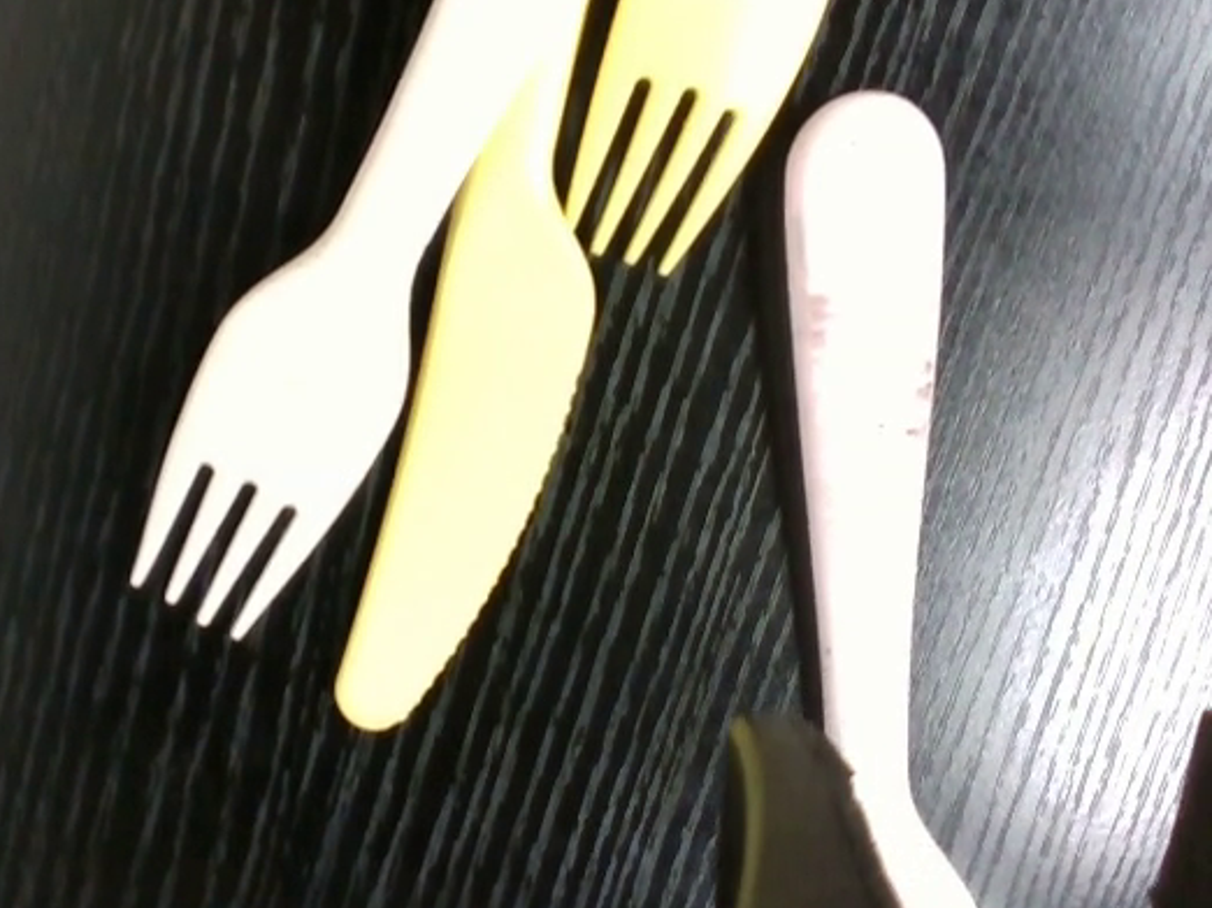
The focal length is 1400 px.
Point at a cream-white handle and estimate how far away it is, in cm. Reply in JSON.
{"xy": [864, 193], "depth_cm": 19.0}
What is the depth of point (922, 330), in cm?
19.6
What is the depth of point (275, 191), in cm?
19.0
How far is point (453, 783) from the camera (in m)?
0.209
